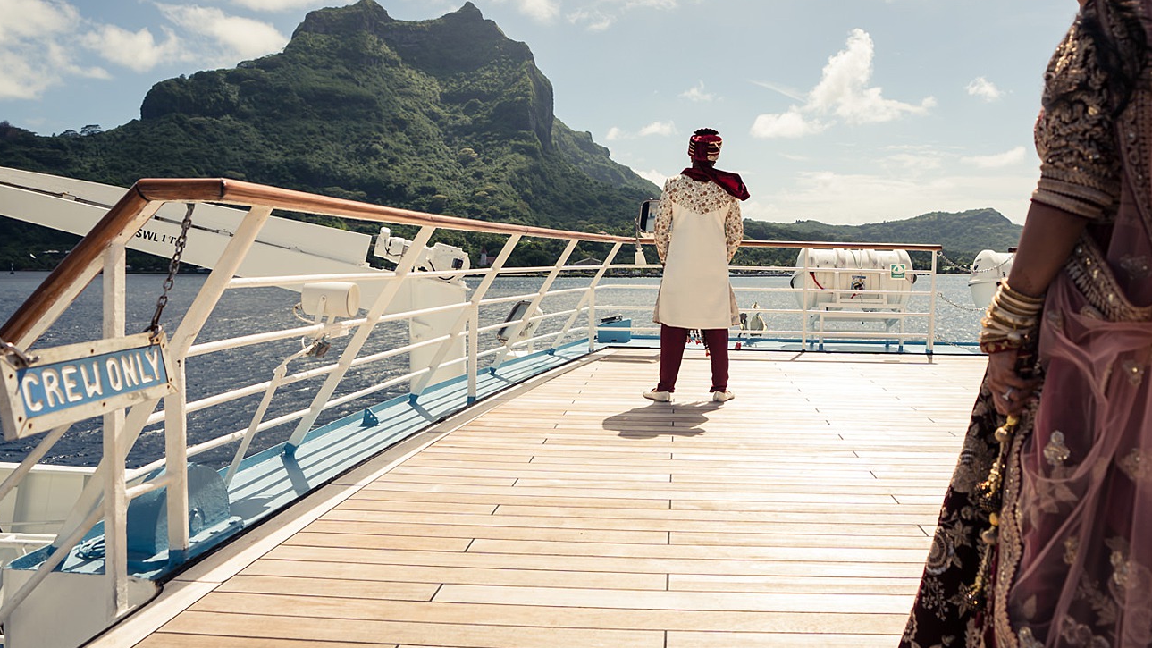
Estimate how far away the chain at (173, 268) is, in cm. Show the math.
Opposite edges: (193, 204), (151, 334)
Real size: about 26.5 cm
Size in the image = sqrt((193 - 151)^2 + (334 - 204)^2) = 137 px
Focal length: about 880 px
Distance = focal length * real size / size in the image = 880 * 26.5 / 137 = 170.2 cm
